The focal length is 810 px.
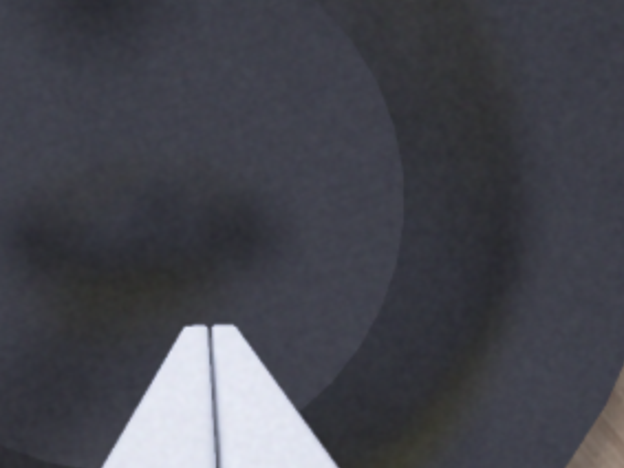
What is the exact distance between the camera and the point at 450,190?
0.540 feet

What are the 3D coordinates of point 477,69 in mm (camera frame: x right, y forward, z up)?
(29, 156, 30)

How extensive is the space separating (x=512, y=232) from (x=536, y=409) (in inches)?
1.38

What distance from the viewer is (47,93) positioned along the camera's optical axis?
14.4 cm

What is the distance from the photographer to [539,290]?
16.6 cm

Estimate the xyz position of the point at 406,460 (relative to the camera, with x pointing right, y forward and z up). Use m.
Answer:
(0.019, 0.172, -0.047)

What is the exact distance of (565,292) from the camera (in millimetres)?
165

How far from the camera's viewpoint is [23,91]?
0.142 meters

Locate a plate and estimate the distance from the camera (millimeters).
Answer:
(93, 140), 148 millimeters

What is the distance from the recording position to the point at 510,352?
0.553 ft

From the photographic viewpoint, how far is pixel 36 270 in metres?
0.152

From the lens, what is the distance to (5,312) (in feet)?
0.500
